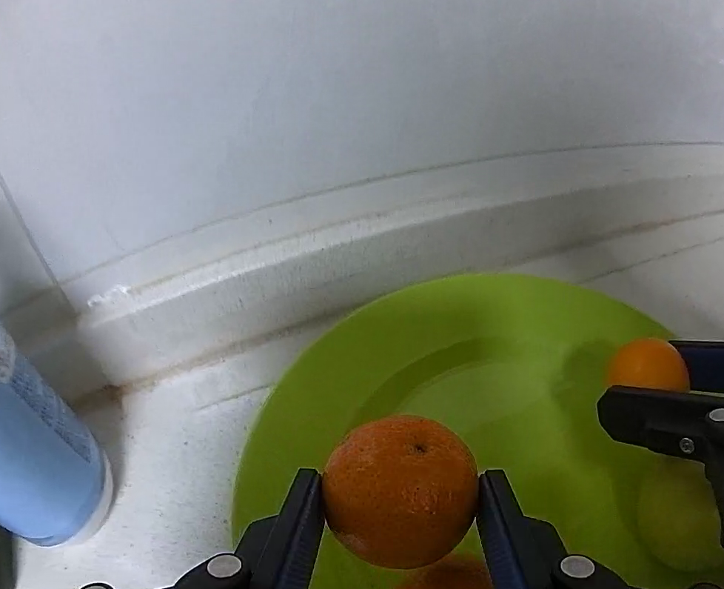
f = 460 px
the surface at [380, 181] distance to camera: 21.2 centimeters
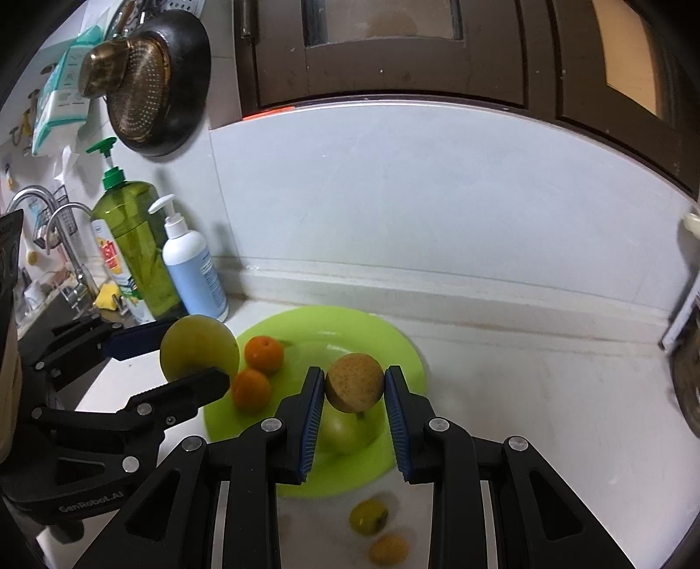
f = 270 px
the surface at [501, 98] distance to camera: 20.9 centimeters
